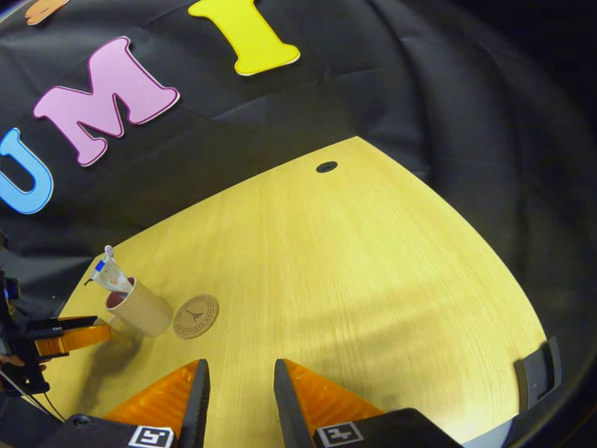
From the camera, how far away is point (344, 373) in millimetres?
198

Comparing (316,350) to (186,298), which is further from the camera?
(186,298)

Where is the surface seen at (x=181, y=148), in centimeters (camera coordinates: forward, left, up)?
(61.8, 30.1, 24.2)

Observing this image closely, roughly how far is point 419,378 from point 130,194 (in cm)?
83.7

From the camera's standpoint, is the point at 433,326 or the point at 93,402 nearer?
the point at 433,326

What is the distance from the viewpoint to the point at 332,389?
0.316ft

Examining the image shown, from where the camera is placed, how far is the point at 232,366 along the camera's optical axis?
0.260 metres

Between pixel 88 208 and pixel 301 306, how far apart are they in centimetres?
79.5

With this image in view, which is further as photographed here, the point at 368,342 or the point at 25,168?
the point at 25,168

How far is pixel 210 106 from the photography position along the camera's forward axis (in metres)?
0.560

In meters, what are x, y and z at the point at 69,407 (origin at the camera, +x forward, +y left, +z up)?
(0.225, 0.438, -0.425)

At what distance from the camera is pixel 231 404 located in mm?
212

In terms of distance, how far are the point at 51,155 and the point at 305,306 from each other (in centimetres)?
83.3

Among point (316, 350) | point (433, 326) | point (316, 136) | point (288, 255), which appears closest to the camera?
point (433, 326)

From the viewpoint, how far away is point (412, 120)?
23.18 inches

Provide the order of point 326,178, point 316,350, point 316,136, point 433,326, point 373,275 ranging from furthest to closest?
point 316,136
point 326,178
point 373,275
point 316,350
point 433,326

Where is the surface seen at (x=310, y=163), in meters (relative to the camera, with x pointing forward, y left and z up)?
(0.641, -0.036, 0.174)

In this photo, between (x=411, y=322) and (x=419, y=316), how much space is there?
11 mm

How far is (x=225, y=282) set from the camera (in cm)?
40.3

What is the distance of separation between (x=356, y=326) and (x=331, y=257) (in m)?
0.127

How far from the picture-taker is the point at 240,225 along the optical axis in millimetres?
539

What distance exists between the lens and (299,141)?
0.681 m

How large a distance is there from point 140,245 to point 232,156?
0.441 meters
